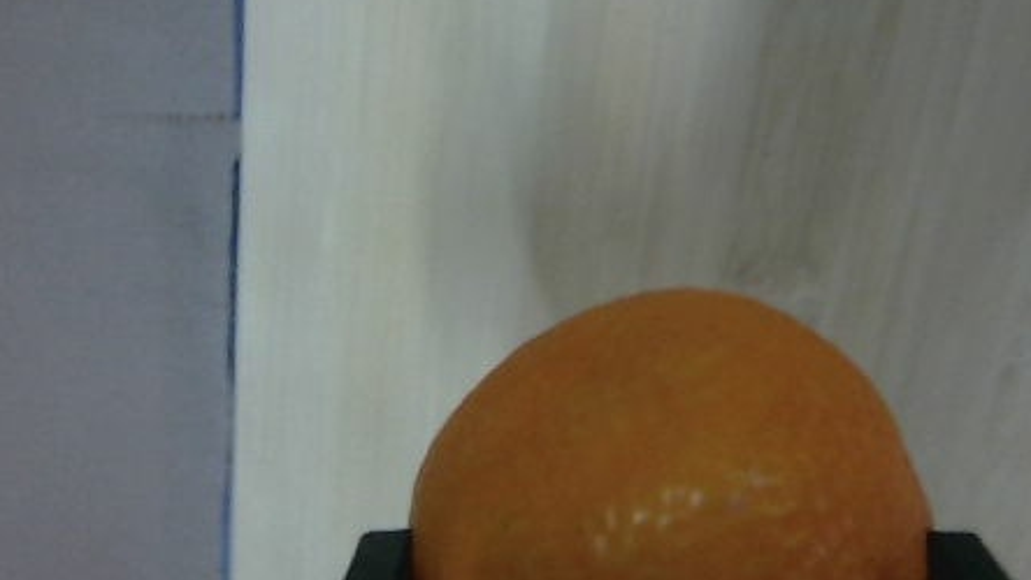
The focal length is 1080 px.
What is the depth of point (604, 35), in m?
0.18
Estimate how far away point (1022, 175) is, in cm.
19.1
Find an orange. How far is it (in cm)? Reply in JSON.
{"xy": [674, 513], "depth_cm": 12.9}
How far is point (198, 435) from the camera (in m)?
0.23
